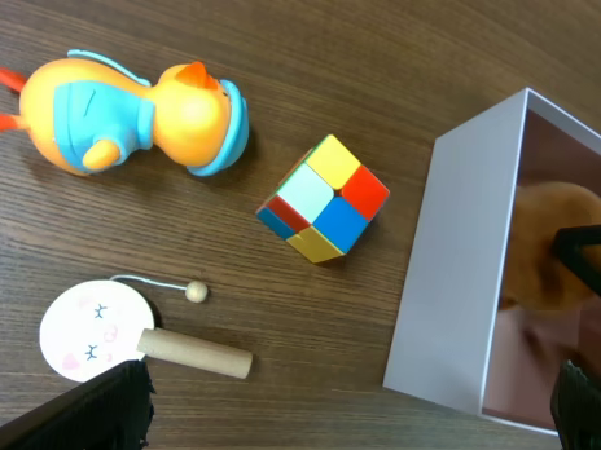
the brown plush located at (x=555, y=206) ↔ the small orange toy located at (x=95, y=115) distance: 26.4 centimeters.
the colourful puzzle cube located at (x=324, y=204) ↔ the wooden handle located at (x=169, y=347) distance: 10.9 centimeters.
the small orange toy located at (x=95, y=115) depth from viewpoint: 18.6 centimeters.
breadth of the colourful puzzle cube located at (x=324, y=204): 5.0 centimeters.
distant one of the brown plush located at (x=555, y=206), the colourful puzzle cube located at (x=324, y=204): The brown plush.
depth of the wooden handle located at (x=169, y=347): 21.6 centimeters.
